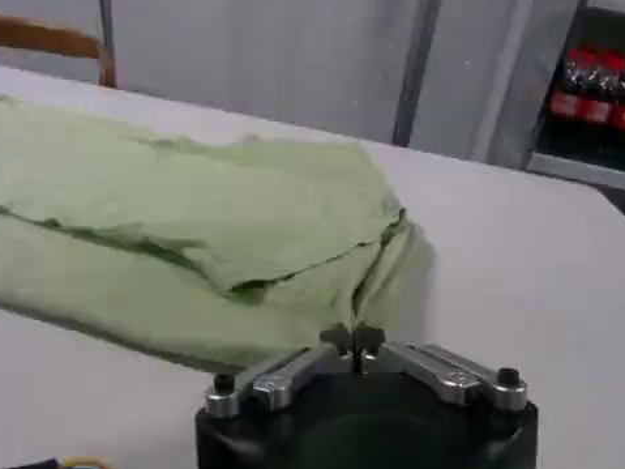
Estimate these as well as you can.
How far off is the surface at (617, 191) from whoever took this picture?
117.0 cm
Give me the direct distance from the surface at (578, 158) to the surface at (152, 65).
159.2 cm
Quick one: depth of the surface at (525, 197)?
53.5 cm
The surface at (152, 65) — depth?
179.5 cm
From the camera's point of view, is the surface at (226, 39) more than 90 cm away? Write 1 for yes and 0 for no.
1
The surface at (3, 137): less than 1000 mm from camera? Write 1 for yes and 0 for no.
1
